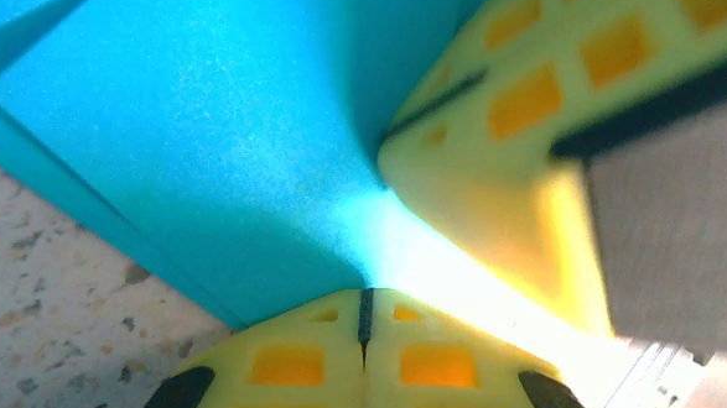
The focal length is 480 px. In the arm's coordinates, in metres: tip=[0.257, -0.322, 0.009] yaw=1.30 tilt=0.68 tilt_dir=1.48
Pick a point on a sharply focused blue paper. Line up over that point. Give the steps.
Sharply focused blue paper: at (200, 103)
Going straight down, the gripper lands at: (360, 312)
Gap right in the image ≈ -0.027 m
Gap up in the image ≈ 0.048 m
Image right, in the arm's axes = (cos(yaw), sin(yaw)) = (cos(1.30), sin(1.30)) = (0.267, 0.964)
Image up, in the arm's axes = (-sin(yaw), cos(yaw)) = (-0.964, 0.267)
Move = gap right · image right + gap up · image up = -0.027 · (0.267, 0.964) + 0.048 · (-0.964, 0.267) = (-0.053, -0.013) m
Goal = tip + move = (0.257, -0.322) + (-0.053, -0.013) = (0.204, -0.335) m
Length of the move = √((-0.053)² + (-0.013)²) = 0.055 m
Lined up already (within 0.02 m)? 0.055 ≥ 0.02, so no
